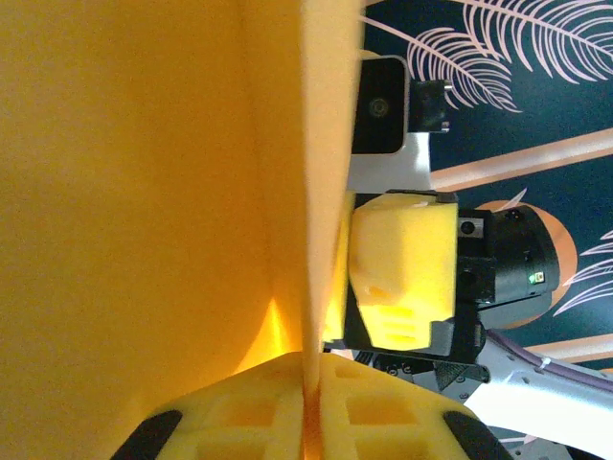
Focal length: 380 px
[request] Give the 3D distance separating point (389, 66) and point (535, 120). Give it in mm. Digits only.
[reply] 596
[request] Tell me the distance from the viewpoint to point (535, 120). Give it in mm. Digits only.
[reply] 634
[request] What's the depth of point (404, 155) in this frame in mm? Digits only.
[reply] 182
[request] Point (196, 414) or point (389, 66), farther from camera?
[reply] point (389, 66)
[request] Which object has the greater depth, point (380, 415) or point (572, 162)?
[reply] point (572, 162)
